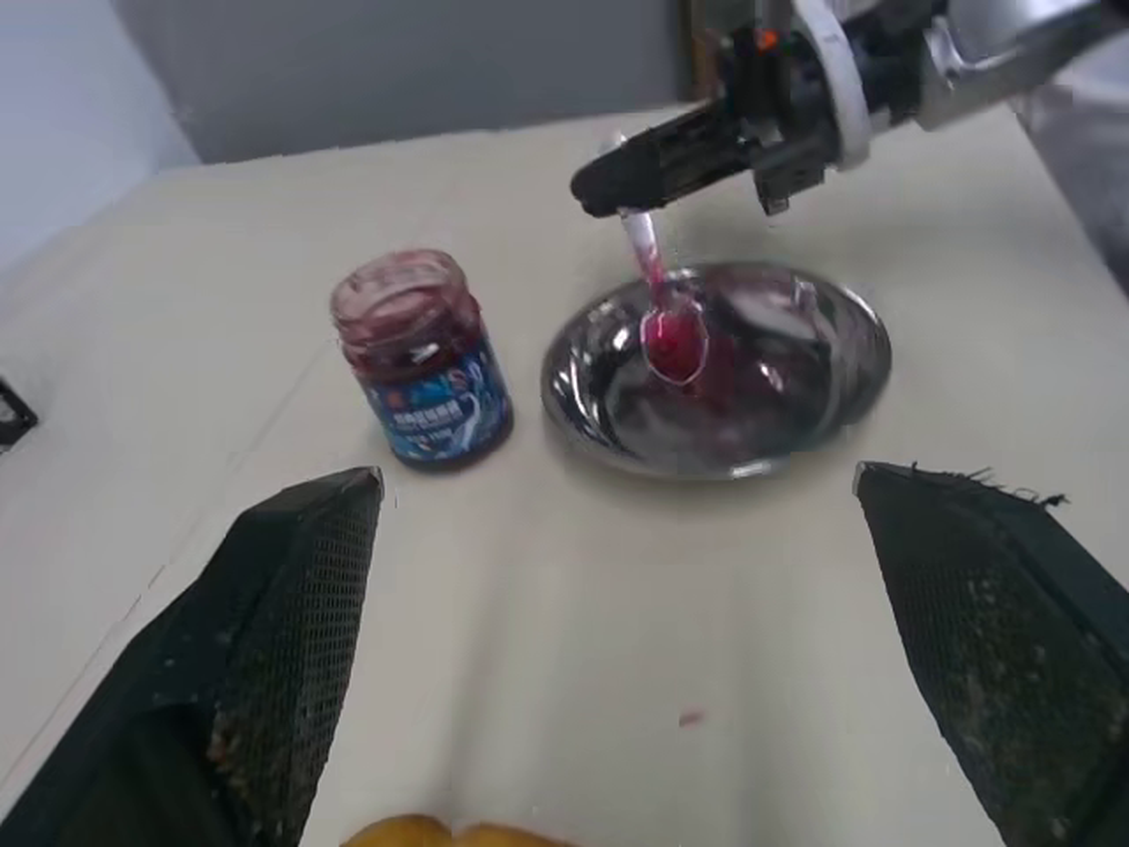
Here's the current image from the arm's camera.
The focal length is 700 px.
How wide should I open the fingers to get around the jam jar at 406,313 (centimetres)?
I'd say 5.2 cm.
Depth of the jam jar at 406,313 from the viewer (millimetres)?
Somewhere near 256 mm.
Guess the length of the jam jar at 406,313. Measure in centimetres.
around 9.0 cm
